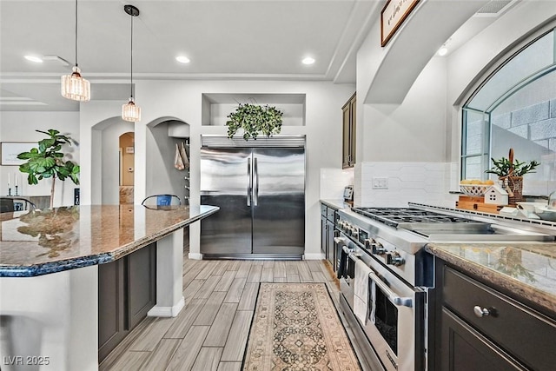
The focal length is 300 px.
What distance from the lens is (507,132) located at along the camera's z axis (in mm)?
2391

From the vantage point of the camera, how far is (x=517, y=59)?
2.30 meters

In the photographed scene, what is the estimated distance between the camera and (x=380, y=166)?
3090 millimetres

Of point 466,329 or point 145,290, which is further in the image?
point 145,290

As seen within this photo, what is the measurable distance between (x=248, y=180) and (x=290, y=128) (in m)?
1.05

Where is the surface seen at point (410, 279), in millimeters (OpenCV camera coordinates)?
(599, 424, 1353)

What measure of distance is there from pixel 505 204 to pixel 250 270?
2.85m

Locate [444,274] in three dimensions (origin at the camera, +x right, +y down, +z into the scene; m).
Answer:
(0.66, 0.35, 1.19)

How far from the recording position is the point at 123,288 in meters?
2.02

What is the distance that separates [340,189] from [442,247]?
339cm

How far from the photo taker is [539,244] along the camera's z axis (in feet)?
4.15

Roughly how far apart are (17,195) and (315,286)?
22.1 feet

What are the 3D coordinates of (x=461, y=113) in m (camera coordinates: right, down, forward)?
(1.82, -0.71, 2.97)

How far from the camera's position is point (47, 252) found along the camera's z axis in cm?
100

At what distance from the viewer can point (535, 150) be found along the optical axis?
2062mm

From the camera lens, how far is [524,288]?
76 cm

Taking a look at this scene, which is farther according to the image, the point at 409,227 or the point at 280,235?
the point at 280,235

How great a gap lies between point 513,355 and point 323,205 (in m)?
3.49

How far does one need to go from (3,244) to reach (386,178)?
2.92m

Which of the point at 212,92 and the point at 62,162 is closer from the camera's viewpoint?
the point at 212,92

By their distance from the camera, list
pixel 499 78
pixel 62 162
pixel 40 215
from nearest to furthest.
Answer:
pixel 40 215
pixel 499 78
pixel 62 162

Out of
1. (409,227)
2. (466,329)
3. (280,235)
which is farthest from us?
(280,235)

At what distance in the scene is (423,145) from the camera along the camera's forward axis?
3.11 m
